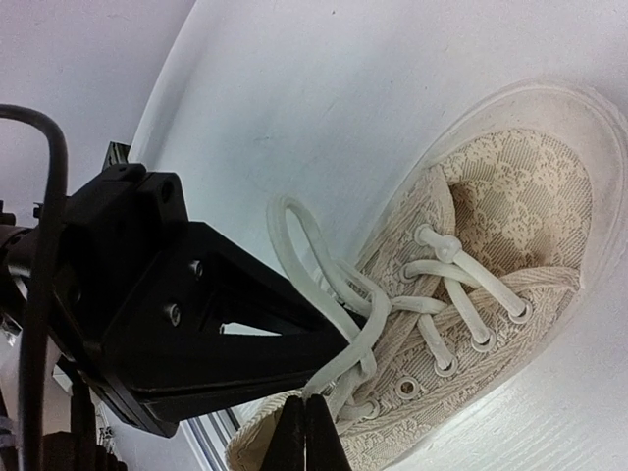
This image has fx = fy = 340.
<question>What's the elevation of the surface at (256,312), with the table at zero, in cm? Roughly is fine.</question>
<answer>9 centimeters</answer>
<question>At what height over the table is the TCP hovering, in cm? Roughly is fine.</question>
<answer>10 centimeters</answer>
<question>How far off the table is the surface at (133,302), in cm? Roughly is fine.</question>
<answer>14 centimeters</answer>
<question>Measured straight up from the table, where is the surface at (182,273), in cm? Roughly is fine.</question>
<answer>12 centimeters</answer>
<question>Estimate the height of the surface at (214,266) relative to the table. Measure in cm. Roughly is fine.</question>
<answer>10 centimeters</answer>
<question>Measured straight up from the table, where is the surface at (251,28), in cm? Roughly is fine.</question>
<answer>0 centimeters</answer>
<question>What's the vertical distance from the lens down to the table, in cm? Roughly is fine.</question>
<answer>17 centimeters</answer>
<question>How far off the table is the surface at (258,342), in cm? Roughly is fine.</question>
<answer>11 centimeters</answer>
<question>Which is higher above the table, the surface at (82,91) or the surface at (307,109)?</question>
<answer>The surface at (82,91)</answer>
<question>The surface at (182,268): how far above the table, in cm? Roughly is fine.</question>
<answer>12 centimeters</answer>
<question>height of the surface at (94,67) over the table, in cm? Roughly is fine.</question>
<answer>11 centimeters</answer>
